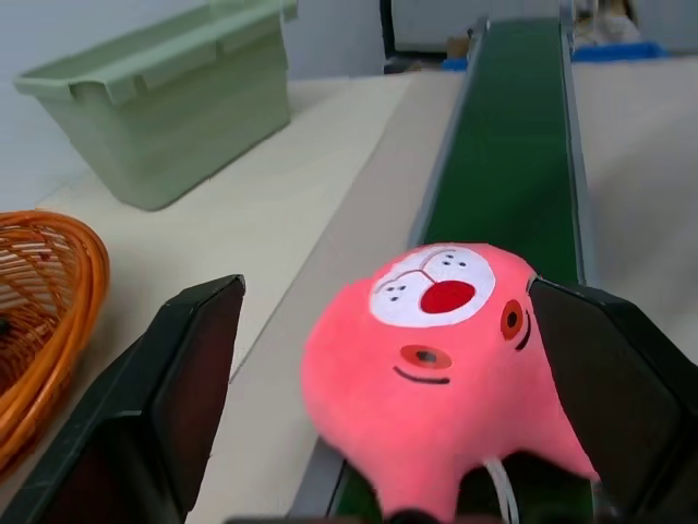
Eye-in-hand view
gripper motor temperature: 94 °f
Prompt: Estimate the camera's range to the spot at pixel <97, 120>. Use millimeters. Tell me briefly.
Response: About 421 millimeters.

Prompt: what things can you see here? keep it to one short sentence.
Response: there's a pink plush toy, a green conveyor belt, a pale green plastic bin, an orange woven basket and the dark gripper fingers.

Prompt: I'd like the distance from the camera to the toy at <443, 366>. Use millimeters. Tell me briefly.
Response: Its depth is about 139 millimeters.

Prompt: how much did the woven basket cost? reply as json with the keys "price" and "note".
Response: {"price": null, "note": "can't tell the price from a photo"}

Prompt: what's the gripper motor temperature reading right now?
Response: 94 °f

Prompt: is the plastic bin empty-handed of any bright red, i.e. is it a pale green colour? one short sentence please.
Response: yes, the plastic bin is pale green.

